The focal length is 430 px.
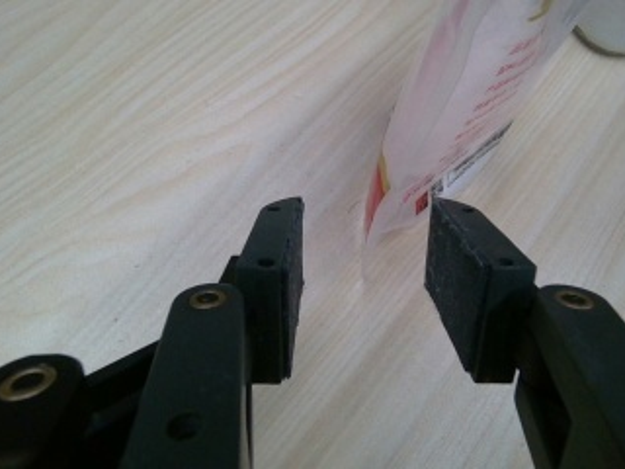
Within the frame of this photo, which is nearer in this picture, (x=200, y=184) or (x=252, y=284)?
(x=252, y=284)

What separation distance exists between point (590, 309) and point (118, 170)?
0.621 ft

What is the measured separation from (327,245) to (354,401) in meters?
0.064

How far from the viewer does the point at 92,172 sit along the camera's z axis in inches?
7.66

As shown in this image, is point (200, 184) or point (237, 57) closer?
point (200, 184)

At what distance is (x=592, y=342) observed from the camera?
0.199ft

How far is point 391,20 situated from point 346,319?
18.1 centimetres

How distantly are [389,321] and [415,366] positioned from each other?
2.0 cm

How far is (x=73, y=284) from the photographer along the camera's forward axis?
0.172m

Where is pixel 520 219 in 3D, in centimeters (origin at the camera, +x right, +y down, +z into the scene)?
(9.7, -0.7, 19.1)

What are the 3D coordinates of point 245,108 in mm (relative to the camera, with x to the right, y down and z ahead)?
(-33, -63, 214)

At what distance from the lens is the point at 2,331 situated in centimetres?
16.4

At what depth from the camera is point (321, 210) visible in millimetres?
190

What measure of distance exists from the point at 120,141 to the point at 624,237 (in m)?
0.240

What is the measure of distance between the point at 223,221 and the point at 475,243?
12.4 centimetres

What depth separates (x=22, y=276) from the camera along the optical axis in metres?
0.173

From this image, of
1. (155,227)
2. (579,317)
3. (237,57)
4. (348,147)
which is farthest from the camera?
(237,57)

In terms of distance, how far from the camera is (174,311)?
2.86 inches

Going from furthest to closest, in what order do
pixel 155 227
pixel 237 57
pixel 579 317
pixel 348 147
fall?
pixel 237 57, pixel 348 147, pixel 155 227, pixel 579 317

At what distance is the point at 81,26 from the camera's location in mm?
234

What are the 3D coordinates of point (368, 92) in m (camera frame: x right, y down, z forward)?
(0.030, -0.074, 0.221)

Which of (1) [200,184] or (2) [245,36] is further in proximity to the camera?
(2) [245,36]

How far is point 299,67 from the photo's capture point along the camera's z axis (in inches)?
8.94
